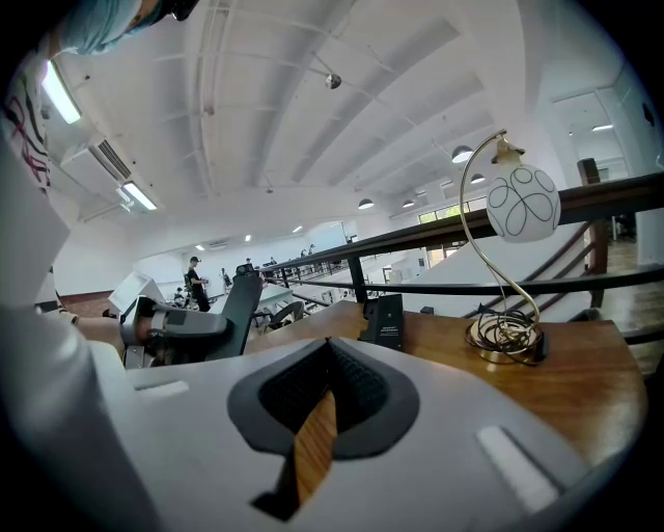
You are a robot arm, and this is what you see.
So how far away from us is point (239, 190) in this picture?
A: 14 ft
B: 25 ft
A: 14 ft
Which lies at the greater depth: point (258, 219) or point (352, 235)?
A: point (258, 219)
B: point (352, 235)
B: point (352, 235)
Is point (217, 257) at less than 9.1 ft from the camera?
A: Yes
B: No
B: No
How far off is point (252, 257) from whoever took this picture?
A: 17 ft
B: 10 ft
A: 17 ft
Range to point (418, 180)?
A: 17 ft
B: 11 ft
A: 17 ft
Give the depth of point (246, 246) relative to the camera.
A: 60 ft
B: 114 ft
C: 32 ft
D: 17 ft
D: 17 ft
